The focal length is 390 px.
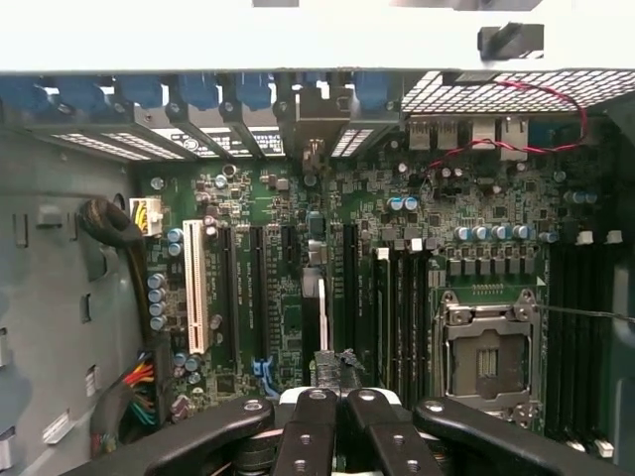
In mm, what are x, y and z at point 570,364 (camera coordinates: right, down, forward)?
(180, 87, 274)

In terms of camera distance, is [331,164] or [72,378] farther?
[331,164]

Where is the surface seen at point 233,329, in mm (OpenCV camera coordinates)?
(-54, 57, 256)

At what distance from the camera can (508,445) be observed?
8.5 centimetres

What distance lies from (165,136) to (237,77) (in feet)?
0.20

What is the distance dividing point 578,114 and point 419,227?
0.12 metres

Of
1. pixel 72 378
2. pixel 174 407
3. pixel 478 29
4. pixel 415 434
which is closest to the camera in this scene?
pixel 415 434

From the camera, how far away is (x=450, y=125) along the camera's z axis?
24.1cm

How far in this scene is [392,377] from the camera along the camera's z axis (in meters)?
0.27

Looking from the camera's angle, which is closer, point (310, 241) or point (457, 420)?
point (457, 420)

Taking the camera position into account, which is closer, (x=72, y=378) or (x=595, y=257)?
(x=72, y=378)

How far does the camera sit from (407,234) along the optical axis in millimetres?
261

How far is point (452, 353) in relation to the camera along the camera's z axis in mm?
269

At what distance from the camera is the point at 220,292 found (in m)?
0.26

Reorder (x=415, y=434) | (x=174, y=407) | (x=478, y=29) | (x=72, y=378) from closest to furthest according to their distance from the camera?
(x=415, y=434) → (x=478, y=29) → (x=72, y=378) → (x=174, y=407)

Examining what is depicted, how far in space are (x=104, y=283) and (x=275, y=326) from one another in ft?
0.35

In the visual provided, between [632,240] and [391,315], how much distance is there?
0.17 meters

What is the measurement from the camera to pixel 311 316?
7.54 inches

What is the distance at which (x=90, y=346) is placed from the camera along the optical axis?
20.3 centimetres

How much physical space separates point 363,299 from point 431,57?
0.590 ft

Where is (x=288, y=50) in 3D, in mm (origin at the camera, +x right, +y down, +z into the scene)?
(-8, -53, 107)

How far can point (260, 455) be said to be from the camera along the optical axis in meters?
0.09

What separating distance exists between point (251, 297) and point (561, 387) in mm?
228
